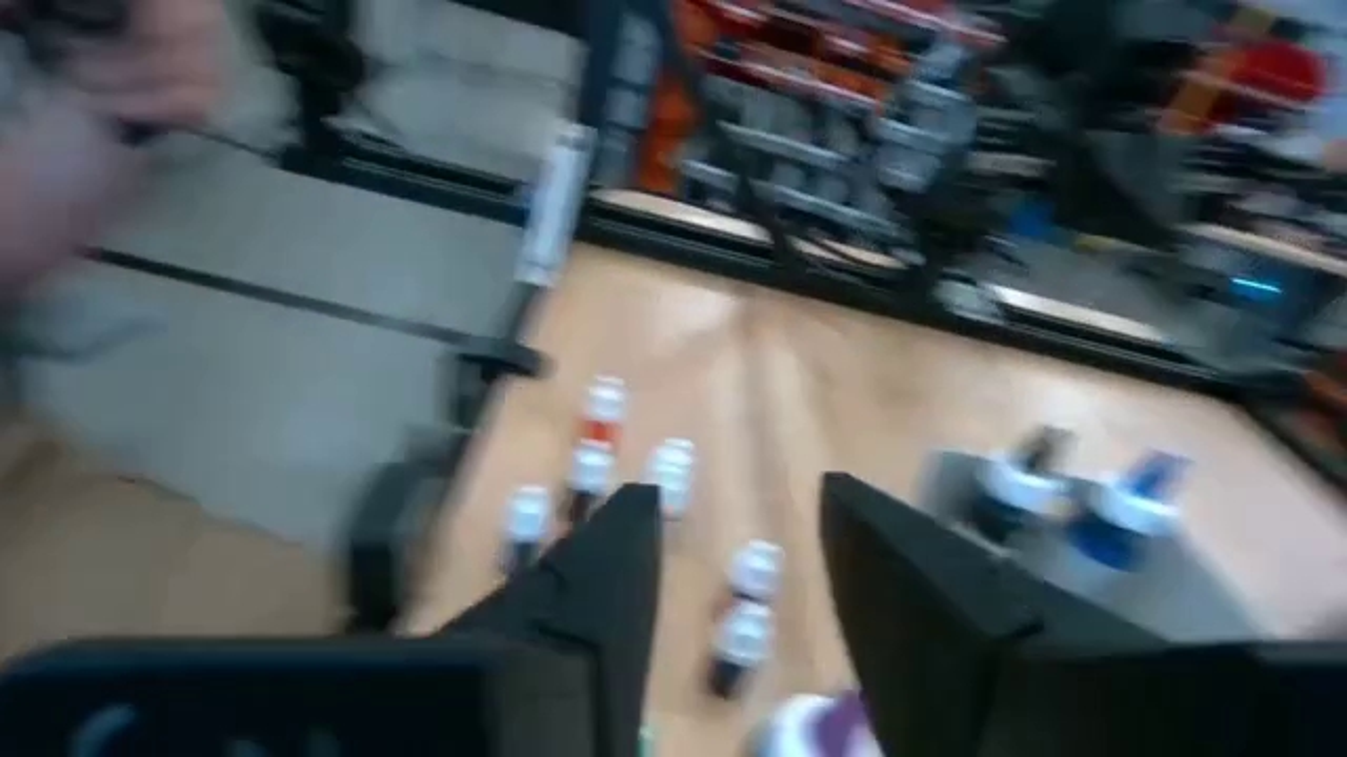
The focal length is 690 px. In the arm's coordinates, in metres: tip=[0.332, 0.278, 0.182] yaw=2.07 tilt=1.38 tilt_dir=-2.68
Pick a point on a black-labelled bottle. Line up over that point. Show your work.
Black-labelled bottle: pixel (741, 652)
Where the gripper would land: below the image
Gap right in the image ≈ 0.048 m
Gap up in the image ≈ 0.096 m
Image right, in the arm's axes = (cos(yaw), sin(yaw)) = (cos(2.07), sin(2.07)) = (-0.479, 0.878)
Image up, in the arm's axes = (-sin(yaw), cos(yaw)) = (-0.878, -0.479)
Move = gap right × image right + gap up × image up = 0.048 × (-0.479, 0.878) + 0.096 × (-0.878, -0.479) = (-0.107, -0.004) m
Goal = tip + move = (0.332, 0.278) + (-0.107, -0.004) = (0.225, 0.274) m
Length of the move = √((-0.107)² + (-0.004)²) = 0.107 m
Lined up before moving (within 0.02 m)? 0.107 ≥ 0.02, so no
